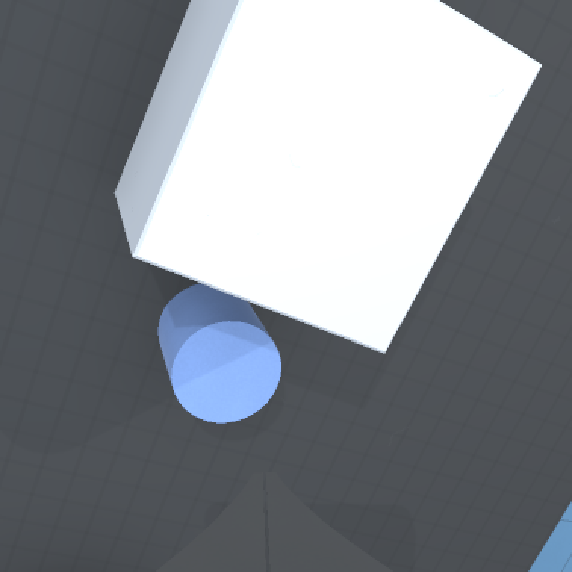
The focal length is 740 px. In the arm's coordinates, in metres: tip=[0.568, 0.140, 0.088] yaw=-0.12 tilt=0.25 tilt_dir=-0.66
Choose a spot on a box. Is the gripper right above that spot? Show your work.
Box: at (318, 152)
Going straight down, the gripper lands at: (215, 381)
Offset right in the image ≈ 0.022 m
Offset up in the image ≈ 0.074 m
Image right, in the arm's axes = (cos(yaw), sin(yaw)) = (cos(-0.12), sin(-0.12)) = (0.993, -0.120)
Image up, in the arm's axes = (-sin(yaw), cos(yaw)) = (0.120, 0.993)
Move = offset right × image right + offset up × image up = 0.022 × (0.993, -0.120) + 0.074 × (0.120, 0.993) = (0.031, 0.071) m
New position = tip + move = (0.568, 0.140) + (0.031, 0.071) = (0.599, 0.211) m
Length of the move = √(0.031² + 0.071²) = 0.077 m
Lined up (within 0.02 m)? 0.077 ≥ 0.02, so no
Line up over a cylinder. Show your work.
Cylinder: at (218, 354)
Going straight down, the gripper lands at: (215, 381)
Offset right in the image ≈ 0.001 m
Offset up in the image ≈ 0.008 m
Image right, in the arm's axes = (cos(yaw), sin(yaw)) = (cos(-0.12), sin(-0.12)) = (0.993, -0.120)
Image up, in the arm's axes = (-sin(yaw), cos(yaw)) = (0.120, 0.993)
Move = offset right × image right + offset up × image up = 0.001 × (0.993, -0.120) + 0.008 × (0.120, 0.993) = (0.002, 0.008) m
New position = tip + move = (0.568, 0.140) + (0.002, 0.008) = (0.570, 0.148) m
Length of the move = √(0.002² + 0.008²) = 0.008 m
Already lined up (within 0.02 m)? 0.008 < 0.02, so yes
